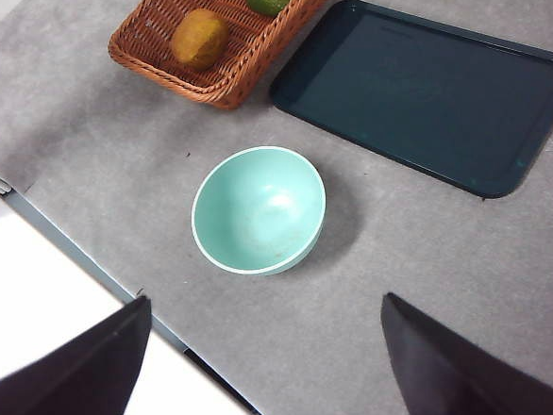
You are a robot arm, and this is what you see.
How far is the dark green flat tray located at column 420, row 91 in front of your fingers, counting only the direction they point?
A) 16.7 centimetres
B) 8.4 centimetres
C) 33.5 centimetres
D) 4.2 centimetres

C

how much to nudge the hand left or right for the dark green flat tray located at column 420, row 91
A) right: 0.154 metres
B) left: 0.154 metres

A

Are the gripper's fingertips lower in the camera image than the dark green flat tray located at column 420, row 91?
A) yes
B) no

A

